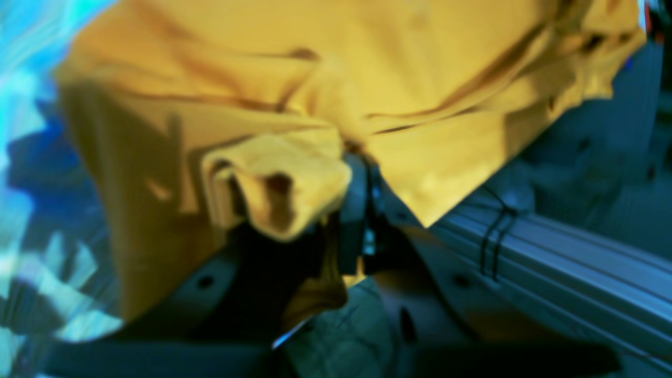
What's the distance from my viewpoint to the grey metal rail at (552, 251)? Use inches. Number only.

9.9

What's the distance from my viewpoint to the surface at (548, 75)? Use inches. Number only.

10.1

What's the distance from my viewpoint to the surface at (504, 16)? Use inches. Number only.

8.3

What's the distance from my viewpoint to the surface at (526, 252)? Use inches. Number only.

10.2

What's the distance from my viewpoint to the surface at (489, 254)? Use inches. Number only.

11.3

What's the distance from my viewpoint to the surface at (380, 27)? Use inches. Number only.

6.1

